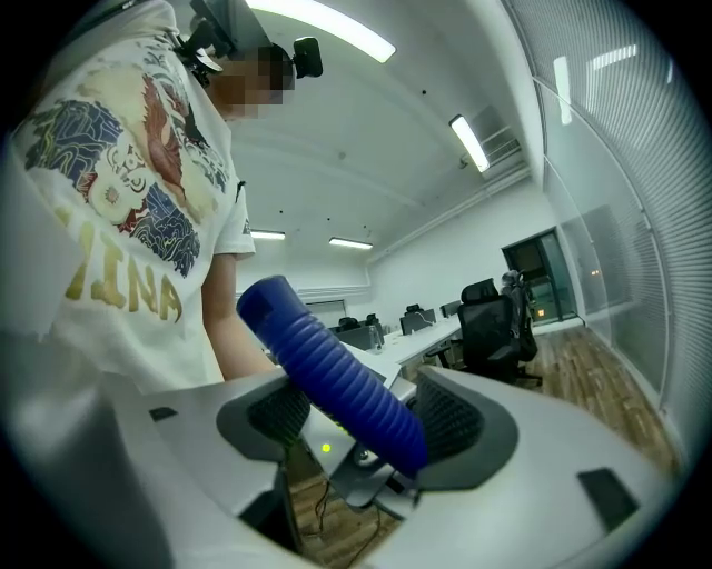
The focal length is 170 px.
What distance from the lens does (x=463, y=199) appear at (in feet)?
10.32

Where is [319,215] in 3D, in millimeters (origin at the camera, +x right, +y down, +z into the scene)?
(-897, -1566, 3559)

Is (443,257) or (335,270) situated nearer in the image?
(443,257)

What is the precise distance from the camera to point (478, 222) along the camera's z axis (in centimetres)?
310.7

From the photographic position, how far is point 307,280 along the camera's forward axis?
4523 mm

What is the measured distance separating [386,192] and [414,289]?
8.309ft

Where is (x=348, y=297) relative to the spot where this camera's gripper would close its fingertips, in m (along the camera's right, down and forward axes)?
(-0.335, 0.353, 5.113)

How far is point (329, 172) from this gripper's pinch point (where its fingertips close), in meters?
3.26

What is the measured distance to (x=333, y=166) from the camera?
250.8cm

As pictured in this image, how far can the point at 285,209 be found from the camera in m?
3.17

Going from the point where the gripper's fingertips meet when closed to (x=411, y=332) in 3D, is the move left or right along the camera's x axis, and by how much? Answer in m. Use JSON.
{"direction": "right", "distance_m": 0.705}

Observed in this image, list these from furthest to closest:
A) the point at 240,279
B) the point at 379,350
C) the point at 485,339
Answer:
the point at 240,279 > the point at 379,350 > the point at 485,339

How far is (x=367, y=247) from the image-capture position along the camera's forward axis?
4451 mm

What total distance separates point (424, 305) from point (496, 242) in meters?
2.25

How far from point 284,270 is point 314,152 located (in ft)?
9.63

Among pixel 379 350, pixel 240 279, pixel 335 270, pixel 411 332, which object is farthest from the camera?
pixel 335 270

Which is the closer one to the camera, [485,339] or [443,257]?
[485,339]

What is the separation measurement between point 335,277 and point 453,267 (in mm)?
3262

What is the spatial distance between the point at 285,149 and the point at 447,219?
3627mm

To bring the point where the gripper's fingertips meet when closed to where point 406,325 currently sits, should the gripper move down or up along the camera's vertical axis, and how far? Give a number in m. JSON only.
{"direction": "down", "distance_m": 0.495}

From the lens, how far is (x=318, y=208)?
3.37m

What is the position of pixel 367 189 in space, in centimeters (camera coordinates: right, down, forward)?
(16.3, -194.1, 314.6)

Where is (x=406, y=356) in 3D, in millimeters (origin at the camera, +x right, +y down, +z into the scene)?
(376, 577, 1256)

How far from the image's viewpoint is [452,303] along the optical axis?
3.07 meters

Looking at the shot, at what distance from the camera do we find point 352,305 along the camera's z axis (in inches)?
205.98

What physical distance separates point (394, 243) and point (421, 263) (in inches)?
38.43
